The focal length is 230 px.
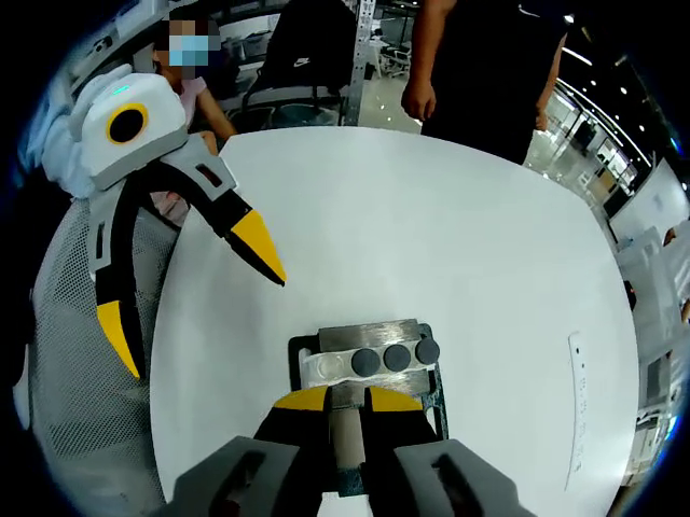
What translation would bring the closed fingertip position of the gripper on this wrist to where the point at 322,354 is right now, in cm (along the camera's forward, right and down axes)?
(3.0, -2.2, -0.4)

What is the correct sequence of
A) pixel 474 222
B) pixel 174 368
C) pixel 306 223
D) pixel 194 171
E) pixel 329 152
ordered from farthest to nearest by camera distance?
pixel 329 152, pixel 474 222, pixel 306 223, pixel 174 368, pixel 194 171

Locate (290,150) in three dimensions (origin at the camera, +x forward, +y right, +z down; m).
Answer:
(0.339, -0.097, -0.212)

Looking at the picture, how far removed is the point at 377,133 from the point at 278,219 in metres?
0.28

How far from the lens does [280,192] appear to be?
0.949 feet

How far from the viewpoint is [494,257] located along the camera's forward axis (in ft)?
0.89

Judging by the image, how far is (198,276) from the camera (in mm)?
223

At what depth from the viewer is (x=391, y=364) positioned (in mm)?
138

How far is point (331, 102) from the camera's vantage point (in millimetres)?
1116

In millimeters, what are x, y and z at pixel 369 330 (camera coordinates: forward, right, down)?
(170, 17, 43)

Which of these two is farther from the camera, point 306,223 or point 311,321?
point 306,223

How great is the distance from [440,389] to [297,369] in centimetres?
13.5

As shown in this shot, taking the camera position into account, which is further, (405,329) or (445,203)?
(445,203)

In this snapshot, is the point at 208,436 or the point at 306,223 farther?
the point at 306,223

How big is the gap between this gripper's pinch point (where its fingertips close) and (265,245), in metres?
0.10

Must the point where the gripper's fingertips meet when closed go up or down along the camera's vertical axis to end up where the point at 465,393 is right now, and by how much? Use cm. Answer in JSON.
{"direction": "down", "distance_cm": 6.2}

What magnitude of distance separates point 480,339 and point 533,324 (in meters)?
0.10

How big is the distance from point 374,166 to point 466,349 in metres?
0.29

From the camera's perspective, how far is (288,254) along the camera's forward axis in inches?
9.66

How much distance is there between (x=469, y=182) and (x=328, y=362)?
0.38 m

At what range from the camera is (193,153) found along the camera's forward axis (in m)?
0.11

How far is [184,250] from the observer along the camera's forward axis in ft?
0.78

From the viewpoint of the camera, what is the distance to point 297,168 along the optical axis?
316 mm

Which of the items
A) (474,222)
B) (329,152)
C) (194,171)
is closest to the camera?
(194,171)

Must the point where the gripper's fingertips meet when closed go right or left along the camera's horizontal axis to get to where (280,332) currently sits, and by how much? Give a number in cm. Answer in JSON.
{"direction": "left", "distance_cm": 6.8}

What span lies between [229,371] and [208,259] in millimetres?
132

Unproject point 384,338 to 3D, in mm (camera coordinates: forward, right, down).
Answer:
(168, 28, 49)
